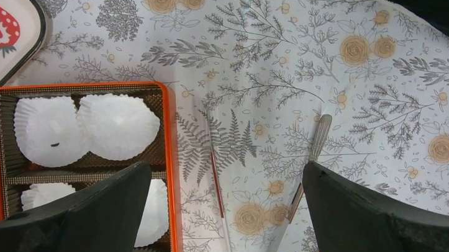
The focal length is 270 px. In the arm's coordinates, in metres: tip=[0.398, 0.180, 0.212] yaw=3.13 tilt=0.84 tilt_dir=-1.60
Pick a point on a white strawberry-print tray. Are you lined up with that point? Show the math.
White strawberry-print tray: at (4, 43)
Spot straight below the gripper: (224, 141)
Offset right in the image ≈ -0.282 m
Offset up in the image ≈ 0.128 m
Image right, in the arm's axes = (cos(yaw), sin(yaw)) = (cos(3.13), sin(3.13)) = (-1.000, 0.012)
Image up, in the arm's axes = (-sin(yaw), cos(yaw)) = (-0.012, -1.000)
Move = offset right × image right + offset up × image up = -0.282 × (-1.000, 0.012) + 0.128 × (-0.012, -1.000) = (0.280, -0.131) m
New position = tip + move = (0.398, 0.180) + (0.280, -0.131) = (0.678, 0.049) m
Length of the move = √(0.280² + (-0.131)²) = 0.309 m
Lined up (within 0.02 m)? 0.309 ≥ 0.02, so no
